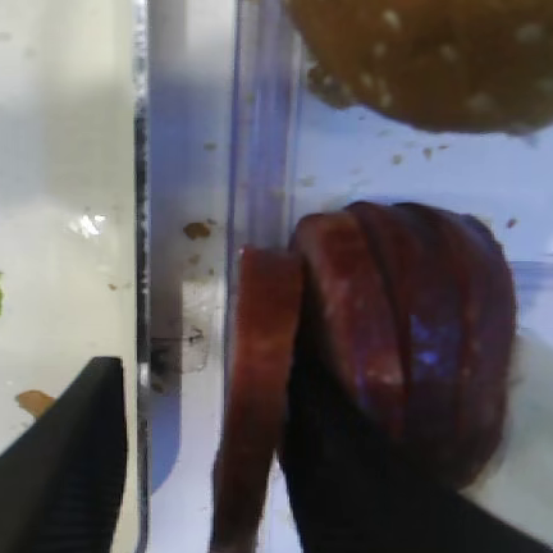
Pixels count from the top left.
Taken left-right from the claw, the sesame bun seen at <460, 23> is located 1.2 inches to the right.
